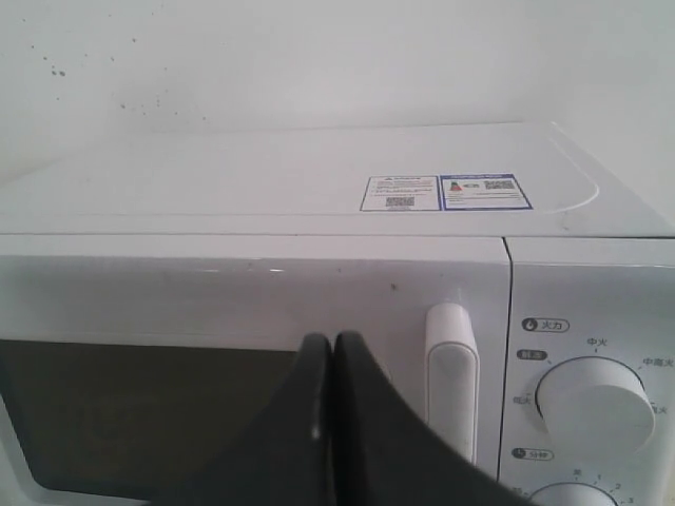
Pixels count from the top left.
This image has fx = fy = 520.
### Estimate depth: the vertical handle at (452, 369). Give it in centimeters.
20.7 centimeters

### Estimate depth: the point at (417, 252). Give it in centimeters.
24.0 centimeters

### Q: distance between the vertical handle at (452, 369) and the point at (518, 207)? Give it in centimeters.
12.0 centimeters

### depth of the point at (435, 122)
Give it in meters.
0.535 meters

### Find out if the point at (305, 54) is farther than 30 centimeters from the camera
Yes

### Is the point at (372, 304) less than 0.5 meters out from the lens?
Yes

